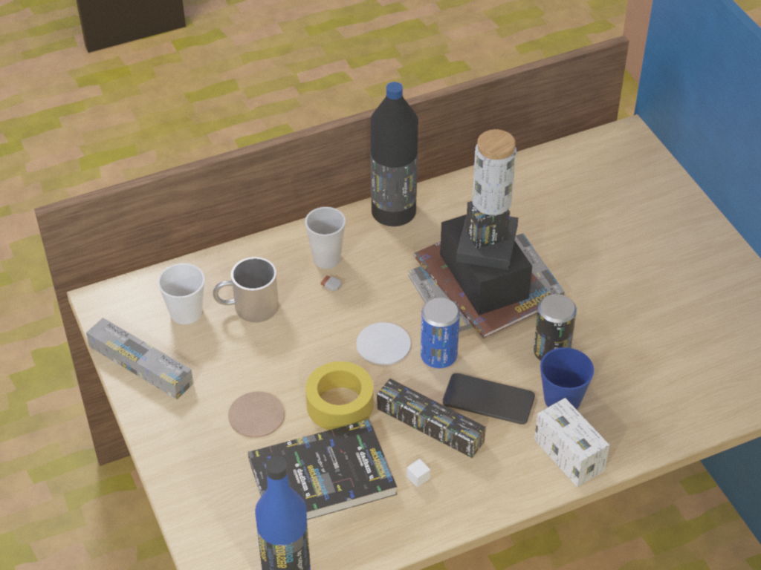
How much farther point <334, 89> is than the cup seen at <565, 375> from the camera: 1.6 meters.
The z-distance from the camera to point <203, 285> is 2.6 meters.
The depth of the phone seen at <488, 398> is 2.5 meters.
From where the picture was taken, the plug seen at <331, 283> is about 2.7 meters away.
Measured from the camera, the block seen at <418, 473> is 2.4 meters away.
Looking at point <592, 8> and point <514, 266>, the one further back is point <592, 8>.
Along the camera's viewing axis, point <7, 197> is 3.8 meters out.
